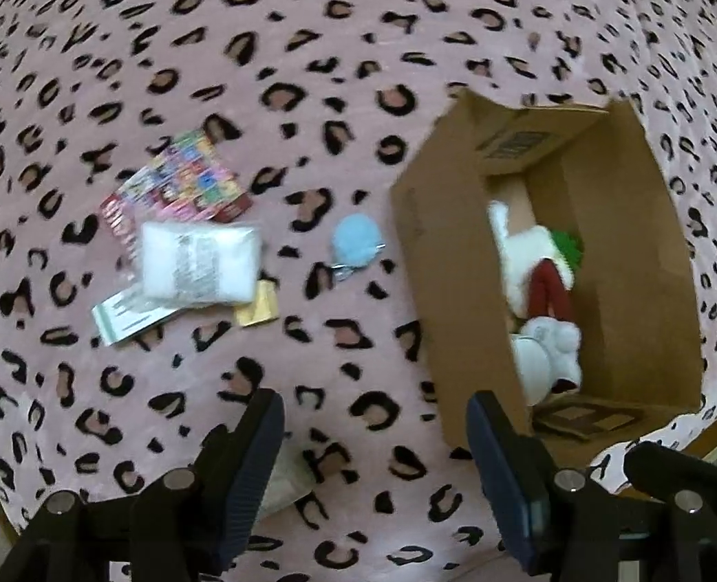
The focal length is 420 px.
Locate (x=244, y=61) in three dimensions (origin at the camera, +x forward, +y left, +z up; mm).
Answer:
(364, 115, 225)

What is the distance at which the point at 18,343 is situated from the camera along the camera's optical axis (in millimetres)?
334

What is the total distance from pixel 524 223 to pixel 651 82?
12.52 inches

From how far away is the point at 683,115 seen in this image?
40.9 centimetres

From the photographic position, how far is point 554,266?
312mm

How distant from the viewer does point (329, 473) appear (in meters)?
0.338

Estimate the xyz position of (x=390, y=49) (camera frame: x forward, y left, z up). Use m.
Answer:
(0.370, -0.030, 0.239)

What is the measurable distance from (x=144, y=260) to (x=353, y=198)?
0.181 meters

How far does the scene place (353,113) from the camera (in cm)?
36.1

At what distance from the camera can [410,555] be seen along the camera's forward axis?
33.1 centimetres

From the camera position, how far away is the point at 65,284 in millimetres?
342

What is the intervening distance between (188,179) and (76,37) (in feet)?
1.007

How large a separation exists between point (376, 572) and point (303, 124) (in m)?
0.419

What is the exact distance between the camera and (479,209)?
0.204 meters

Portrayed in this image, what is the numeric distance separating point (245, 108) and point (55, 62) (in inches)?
11.27

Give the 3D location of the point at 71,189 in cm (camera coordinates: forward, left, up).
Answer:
(34.8, 29.1, 9.8)

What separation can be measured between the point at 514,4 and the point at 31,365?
0.664 meters

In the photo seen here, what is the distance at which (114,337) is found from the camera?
1.051 feet
